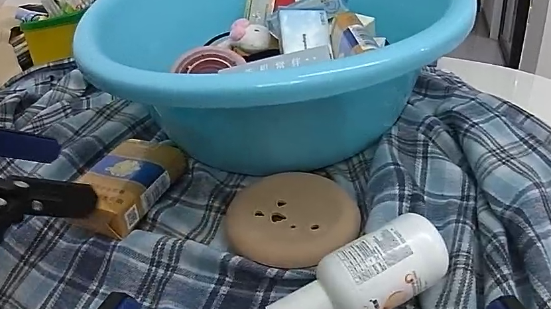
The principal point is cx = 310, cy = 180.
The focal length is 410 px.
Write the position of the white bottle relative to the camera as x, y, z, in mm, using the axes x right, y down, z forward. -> (25, 43, 178)
